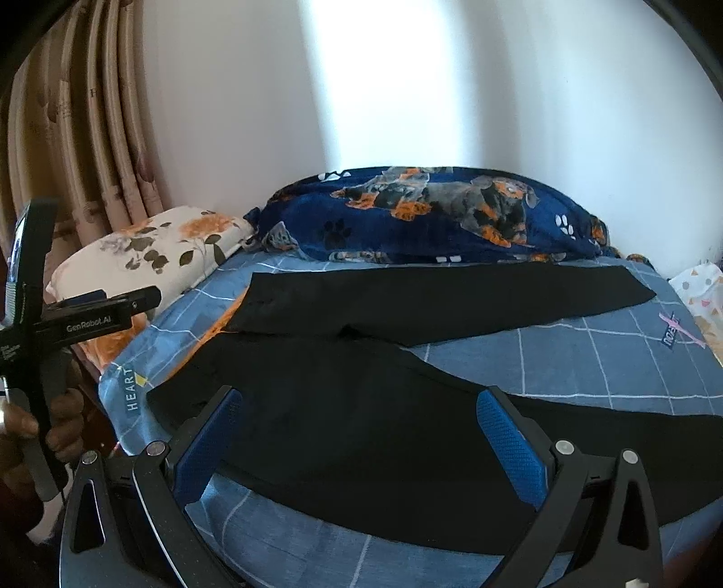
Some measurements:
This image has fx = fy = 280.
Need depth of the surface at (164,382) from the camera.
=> Somewhere near 321 millimeters.
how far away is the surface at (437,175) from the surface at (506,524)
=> I'd say 630 millimeters.
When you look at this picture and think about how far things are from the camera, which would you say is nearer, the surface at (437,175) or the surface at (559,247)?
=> The surface at (559,247), I think.
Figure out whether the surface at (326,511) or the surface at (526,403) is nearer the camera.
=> Should be the surface at (326,511).
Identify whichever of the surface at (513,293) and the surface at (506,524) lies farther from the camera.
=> The surface at (513,293) is farther.
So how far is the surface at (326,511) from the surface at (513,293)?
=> Estimated: 403 millimeters.
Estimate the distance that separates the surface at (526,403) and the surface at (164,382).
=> ~466 millimeters
